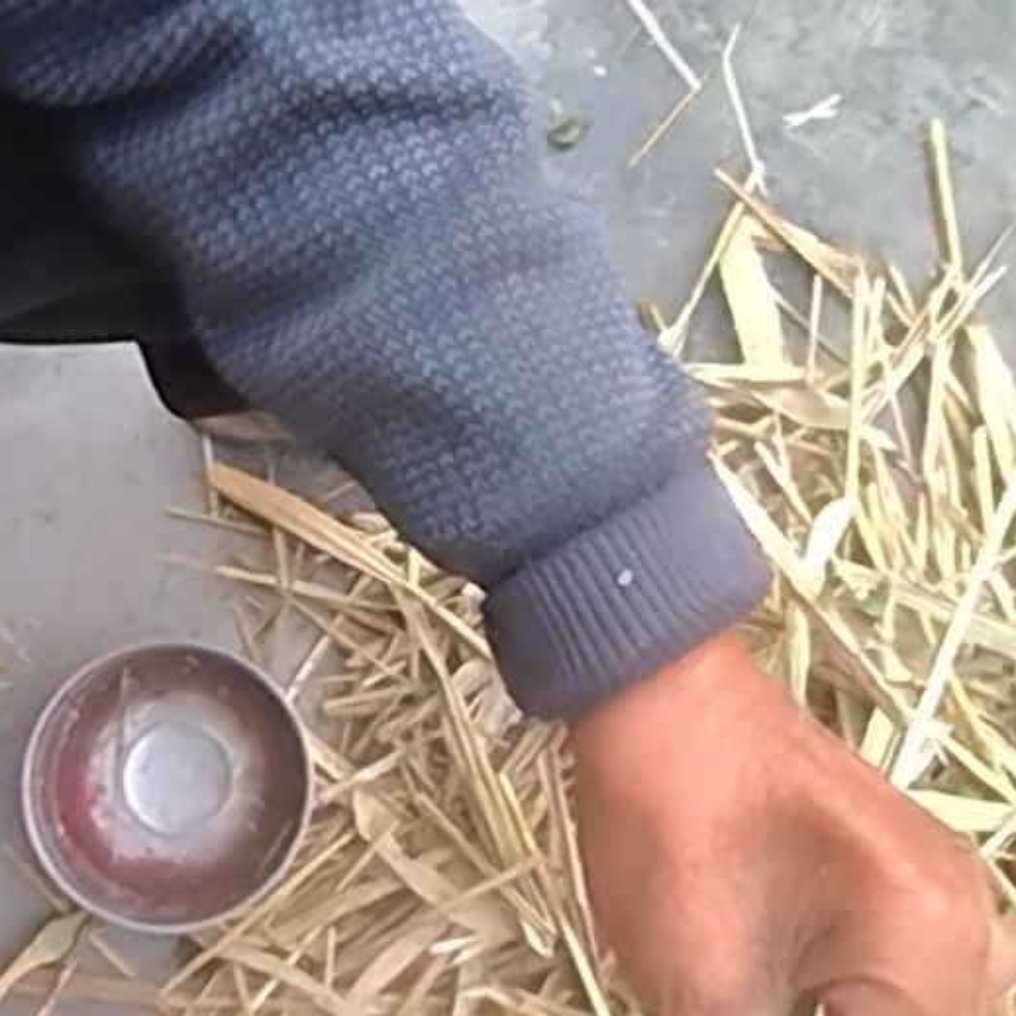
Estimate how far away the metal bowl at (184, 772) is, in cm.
77.8
